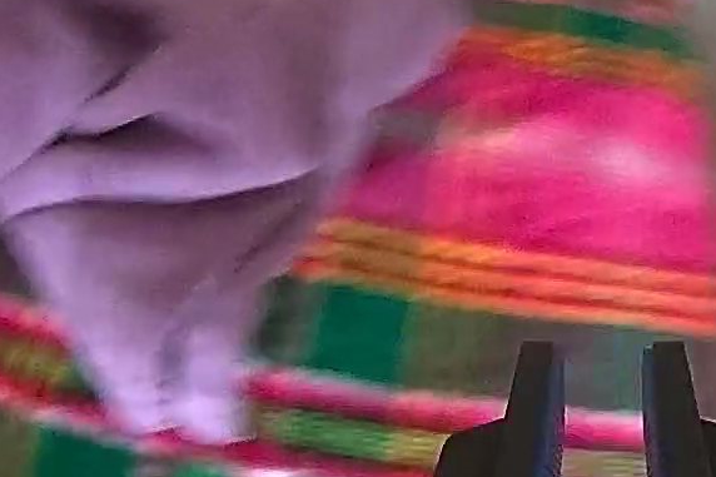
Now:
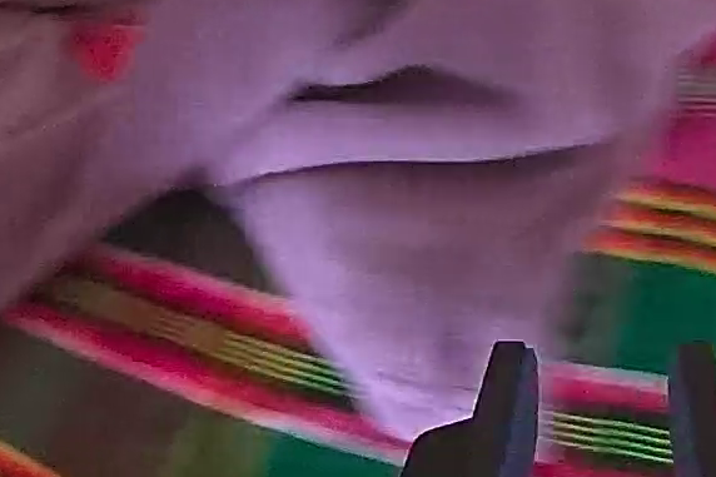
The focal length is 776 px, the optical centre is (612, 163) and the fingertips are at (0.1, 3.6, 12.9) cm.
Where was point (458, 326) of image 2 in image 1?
[184, 330]
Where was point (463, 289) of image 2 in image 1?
[183, 307]
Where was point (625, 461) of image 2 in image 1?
[307, 450]
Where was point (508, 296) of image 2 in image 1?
[224, 306]
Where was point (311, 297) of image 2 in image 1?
[68, 314]
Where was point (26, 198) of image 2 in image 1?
out of view
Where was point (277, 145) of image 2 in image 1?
[44, 183]
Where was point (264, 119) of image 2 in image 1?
[34, 159]
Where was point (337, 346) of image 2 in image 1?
[87, 354]
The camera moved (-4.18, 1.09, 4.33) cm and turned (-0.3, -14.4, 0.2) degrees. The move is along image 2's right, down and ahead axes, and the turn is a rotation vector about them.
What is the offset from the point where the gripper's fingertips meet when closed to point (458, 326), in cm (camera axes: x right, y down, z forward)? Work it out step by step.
Match in image 1: (184, 330)
Lens distortion: too large to triangulate
Depth ≈ 19.8 cm
Right of the camera ≈ -4.1 cm
Down from the camera ≈ 4.3 cm
From the fingertips = (right, down, depth) − fingertips = (-4.1, 4.3, 19.8) − (0.1, 3.6, 12.9) = (-4.2, 0.7, 6.9) cm
Between the fingers? no
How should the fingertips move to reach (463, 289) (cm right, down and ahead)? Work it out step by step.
Match in image 1: (183, 307)
Lens distortion: too large to triangulate
Depth ≈ 20.4 cm
Right of the camera = (x − centre x) × depth ÷ focal length = (463 − 612) × 20.4 ÷ 776 = -3.9 cm
Down from the camera = (y − centre y) × depth ÷ focal length = (289 − 163) × 20.4 ÷ 776 = 3.3 cm
From the fingertips = (right, down, depth) − fingertips = (-3.9, 3.3, 20.4) − (0.1, 3.6, 12.9) = (-4.0, -0.3, 7.5) cm
Between the fingers? no
